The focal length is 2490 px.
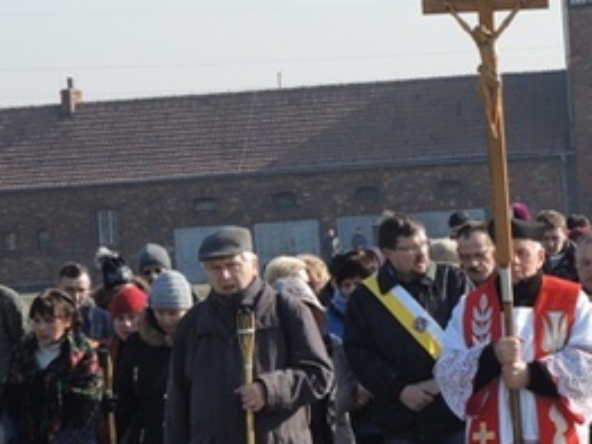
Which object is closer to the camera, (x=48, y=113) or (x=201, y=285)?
(x=201, y=285)

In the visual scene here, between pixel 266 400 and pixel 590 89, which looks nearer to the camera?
pixel 266 400

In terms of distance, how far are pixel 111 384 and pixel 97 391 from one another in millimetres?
322

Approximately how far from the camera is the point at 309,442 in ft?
34.1

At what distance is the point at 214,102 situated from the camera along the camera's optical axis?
76434 mm

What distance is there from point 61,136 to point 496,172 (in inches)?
2643

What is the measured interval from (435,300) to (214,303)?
2.15m

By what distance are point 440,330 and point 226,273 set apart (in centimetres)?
188

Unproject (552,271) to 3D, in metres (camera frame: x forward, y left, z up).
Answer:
(14.19, -1.47, -0.28)

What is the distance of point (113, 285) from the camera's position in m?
15.5

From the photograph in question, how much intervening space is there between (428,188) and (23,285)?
495 inches

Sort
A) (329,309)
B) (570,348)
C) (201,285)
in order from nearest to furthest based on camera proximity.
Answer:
(570,348), (329,309), (201,285)

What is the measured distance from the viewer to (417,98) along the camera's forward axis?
7451 cm

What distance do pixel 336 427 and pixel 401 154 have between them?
6058 centimetres

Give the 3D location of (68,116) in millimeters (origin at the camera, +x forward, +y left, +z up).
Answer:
(77319, 6982, 3251)

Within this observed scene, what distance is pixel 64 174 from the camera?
7527cm

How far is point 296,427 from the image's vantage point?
10307mm

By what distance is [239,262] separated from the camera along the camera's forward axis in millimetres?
10304

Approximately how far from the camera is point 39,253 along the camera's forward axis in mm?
75143

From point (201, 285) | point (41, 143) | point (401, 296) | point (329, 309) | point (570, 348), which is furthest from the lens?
point (41, 143)

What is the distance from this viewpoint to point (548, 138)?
2788 inches

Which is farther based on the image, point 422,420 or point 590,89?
point 590,89

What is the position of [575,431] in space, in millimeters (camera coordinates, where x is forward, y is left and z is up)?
(9897, -1114, -836)
